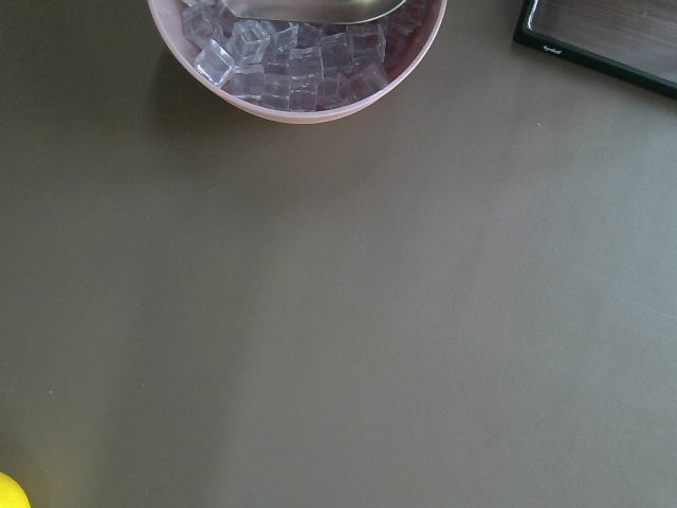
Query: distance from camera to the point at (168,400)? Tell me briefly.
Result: Maybe 38.6 centimetres.
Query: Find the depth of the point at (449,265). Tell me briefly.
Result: 40.7 centimetres.
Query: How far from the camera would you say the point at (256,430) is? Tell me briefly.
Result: Maybe 38.9 centimetres.
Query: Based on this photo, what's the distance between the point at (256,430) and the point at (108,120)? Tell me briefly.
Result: Approximately 27.6 centimetres.
